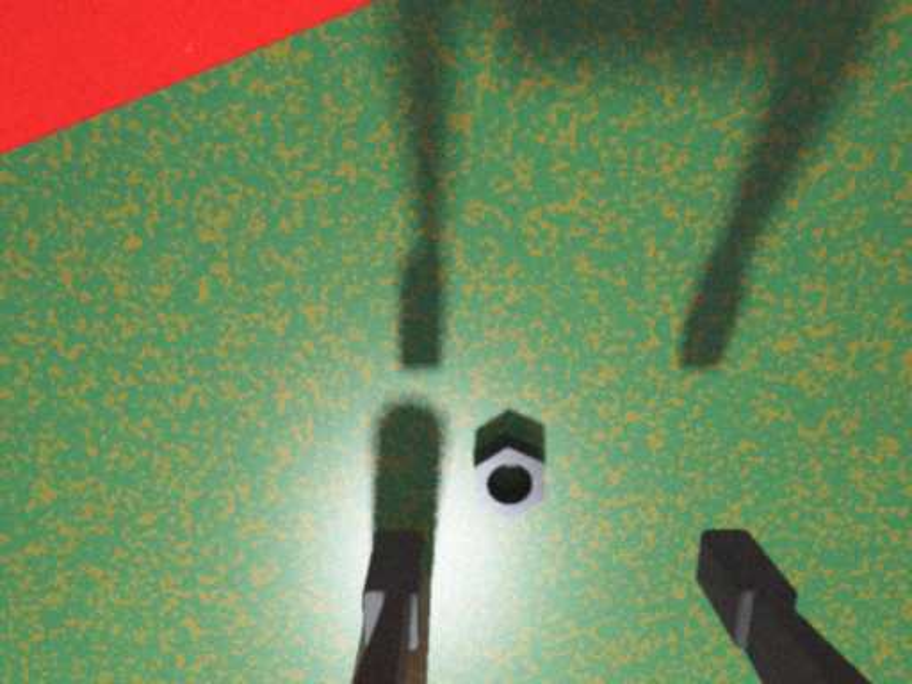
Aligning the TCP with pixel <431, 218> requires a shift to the left.
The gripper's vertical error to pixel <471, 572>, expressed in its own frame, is 3.6 cm down.
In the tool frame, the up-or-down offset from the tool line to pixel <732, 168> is 8.3 cm up.
